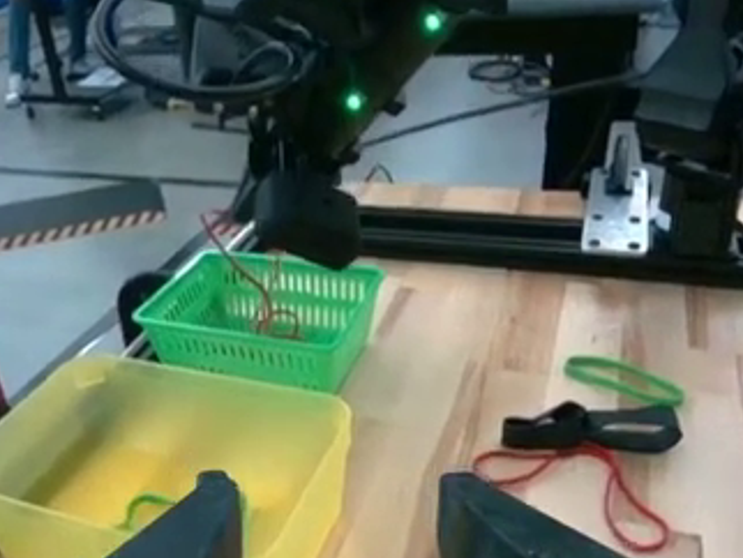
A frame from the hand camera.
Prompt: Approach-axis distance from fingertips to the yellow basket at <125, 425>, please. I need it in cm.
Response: 34.4

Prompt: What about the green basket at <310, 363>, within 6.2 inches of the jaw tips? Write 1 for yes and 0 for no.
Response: 0

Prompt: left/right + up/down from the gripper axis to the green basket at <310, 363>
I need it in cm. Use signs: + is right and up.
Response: [1.2, -10.3]

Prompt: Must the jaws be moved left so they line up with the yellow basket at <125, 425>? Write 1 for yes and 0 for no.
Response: 1

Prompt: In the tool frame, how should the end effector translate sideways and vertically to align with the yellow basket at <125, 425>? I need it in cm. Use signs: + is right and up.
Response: [-10.7, -14.0]

